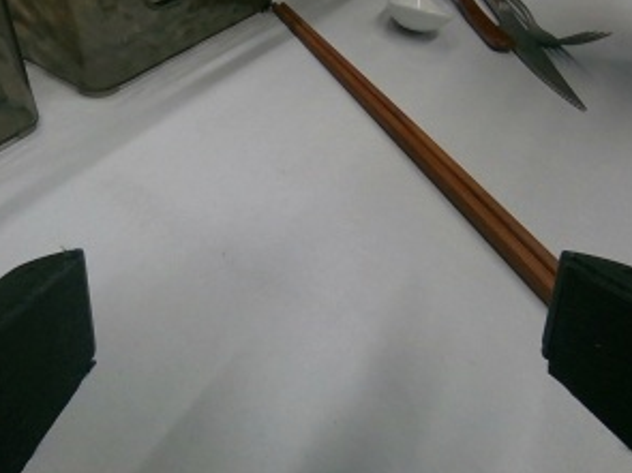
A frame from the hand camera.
> Estimate the camera's range to point x=118, y=373.
A. 12.8 centimeters
B. 7.5 centimeters
A
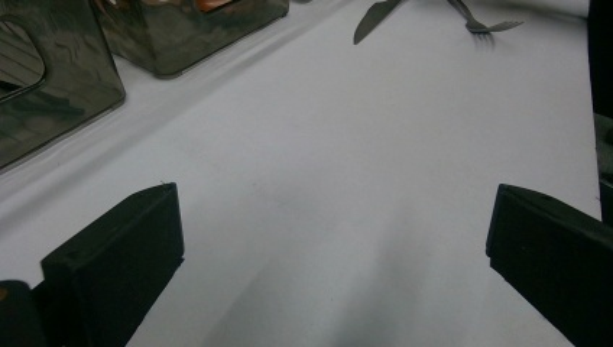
> Estimate the camera's range to point x=197, y=88.
A. 13.8 centimeters
B. 20.6 centimeters
B
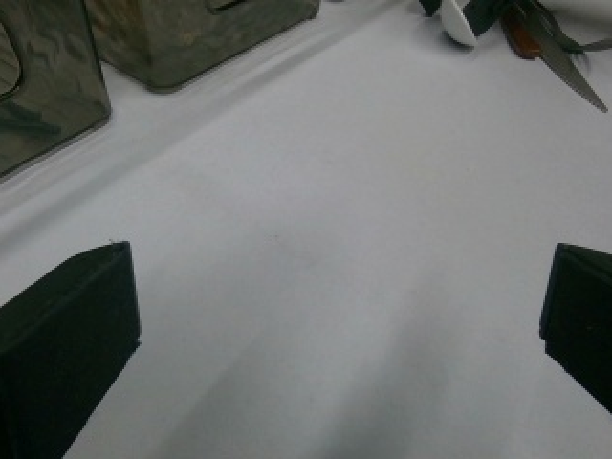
> Estimate the camera's range to point x=553, y=50.
A. 30.4 centimeters
B. 3.4 centimeters
C. 7.1 centimeters
D. 14.7 centimeters
A
